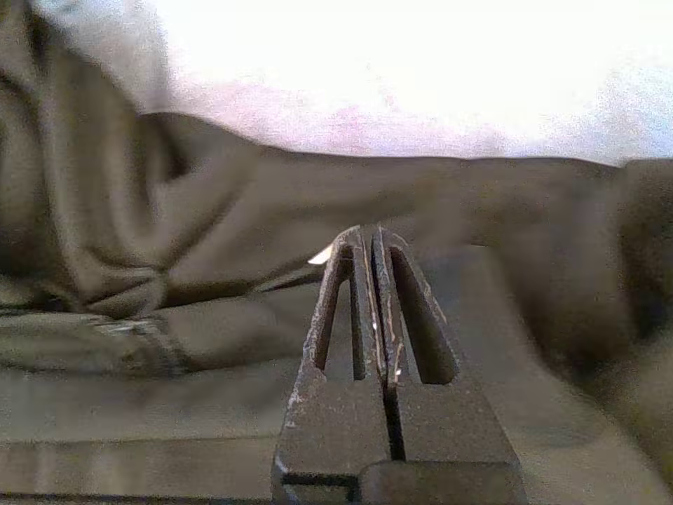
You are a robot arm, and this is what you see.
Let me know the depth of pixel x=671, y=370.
Pixel x=671, y=370 sits about 164 mm away.

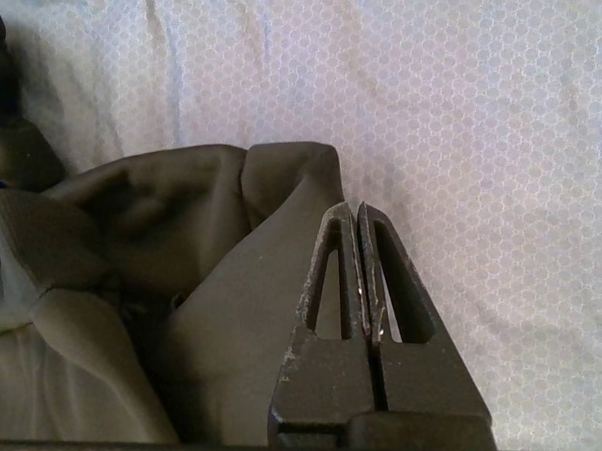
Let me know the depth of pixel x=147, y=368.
Pixel x=147, y=368 sits about 206 mm away.

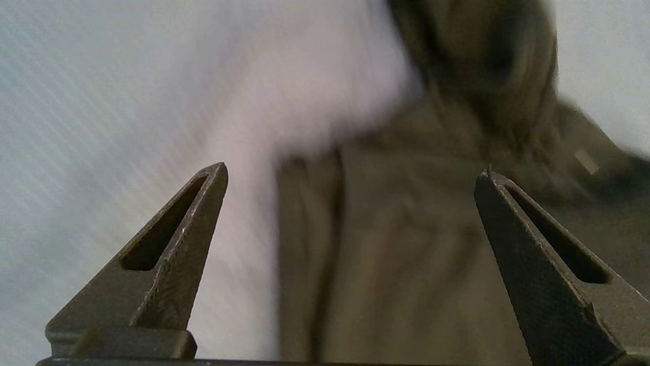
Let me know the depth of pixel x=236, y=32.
Pixel x=236, y=32 sits about 262 mm away.

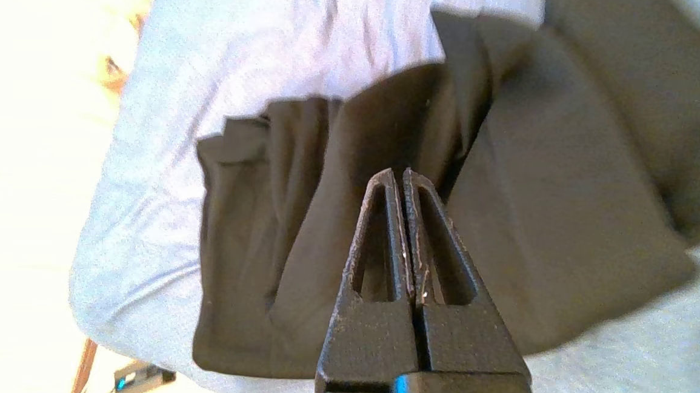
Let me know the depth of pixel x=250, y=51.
Pixel x=250, y=51 sits about 532 mm away.

